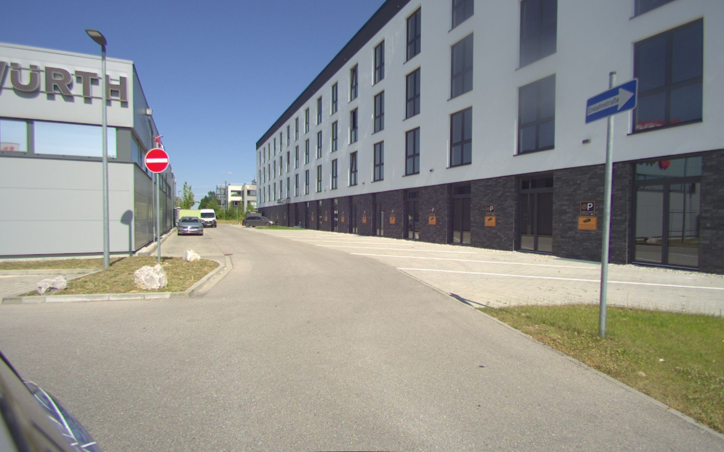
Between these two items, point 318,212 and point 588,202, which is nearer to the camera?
point 588,202

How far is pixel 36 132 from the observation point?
12120mm

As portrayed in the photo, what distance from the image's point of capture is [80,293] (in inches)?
255

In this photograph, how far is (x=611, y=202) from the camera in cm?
1107

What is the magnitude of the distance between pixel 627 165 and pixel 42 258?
1816 cm

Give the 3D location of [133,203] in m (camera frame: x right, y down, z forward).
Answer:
(-7.85, -0.71, 13.23)

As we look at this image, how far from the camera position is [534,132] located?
1397 cm

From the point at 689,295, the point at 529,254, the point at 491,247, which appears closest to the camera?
the point at 689,295

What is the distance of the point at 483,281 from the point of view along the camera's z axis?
7.85 metres

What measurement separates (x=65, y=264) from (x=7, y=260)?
3337mm

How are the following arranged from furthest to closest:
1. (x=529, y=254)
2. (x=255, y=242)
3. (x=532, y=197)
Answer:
(x=255, y=242) > (x=532, y=197) > (x=529, y=254)

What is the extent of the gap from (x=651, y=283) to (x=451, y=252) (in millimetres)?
6867

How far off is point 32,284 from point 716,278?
14.2 metres

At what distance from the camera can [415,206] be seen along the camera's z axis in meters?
21.2

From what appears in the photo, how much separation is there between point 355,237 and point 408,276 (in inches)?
608

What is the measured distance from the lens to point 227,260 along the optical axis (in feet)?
39.5

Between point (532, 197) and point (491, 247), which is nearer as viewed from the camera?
point (532, 197)

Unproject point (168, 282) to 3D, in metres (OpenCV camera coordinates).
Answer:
(-3.62, 1.08, 7.24)

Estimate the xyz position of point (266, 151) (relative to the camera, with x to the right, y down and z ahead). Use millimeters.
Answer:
(-14247, -11203, 59318)

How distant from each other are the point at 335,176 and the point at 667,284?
26.6 metres

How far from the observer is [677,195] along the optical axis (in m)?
9.94

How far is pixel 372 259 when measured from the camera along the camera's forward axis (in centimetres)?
1204

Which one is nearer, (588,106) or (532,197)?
(588,106)
